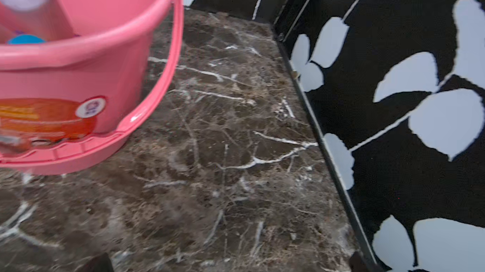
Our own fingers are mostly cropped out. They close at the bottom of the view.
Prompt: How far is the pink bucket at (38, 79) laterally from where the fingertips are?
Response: 10.4 cm left

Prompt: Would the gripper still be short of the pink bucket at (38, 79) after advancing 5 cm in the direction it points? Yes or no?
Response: yes

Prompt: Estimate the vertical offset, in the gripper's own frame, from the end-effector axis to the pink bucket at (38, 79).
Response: 5.4 cm up

